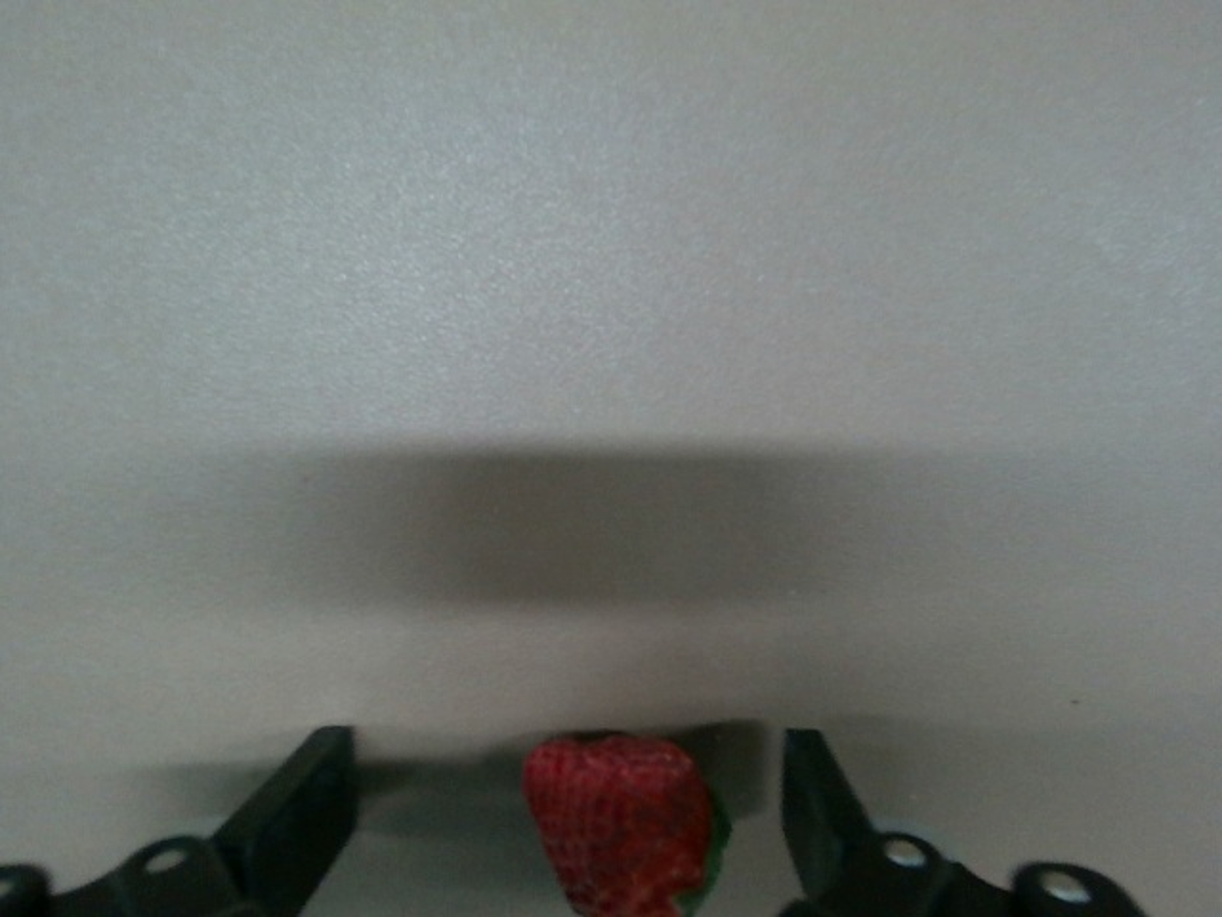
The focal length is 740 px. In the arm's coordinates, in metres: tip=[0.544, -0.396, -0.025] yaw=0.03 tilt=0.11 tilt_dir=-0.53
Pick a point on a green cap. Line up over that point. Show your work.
Green cap: pixel (715, 849)
Where the gripper would land: (570, 746)
Gap right in the image ≈ 0.025 m
Gap up in the image ≈ -0.003 m
Image right, in the arm's axes = (cos(yaw), sin(yaw)) = (cos(0.03), sin(0.03)) = (1.000, 0.030)
Image up, in the arm's axes = (-sin(yaw), cos(yaw)) = (-0.030, 1.000)
Move = gap right · image right + gap up · image up = 0.025 · (1.000, 0.030) + (-0.003) · (-0.030, 1.000) = (0.025, -0.002) m
Target = tip + move = (0.544, -0.396) + (0.025, -0.002) = (0.569, -0.398) m
Length of the move = √(0.025² + (-0.002)²) = 0.025 m
Lined up before the move (within 0.02 m)? 0.025 ≥ 0.02, so no
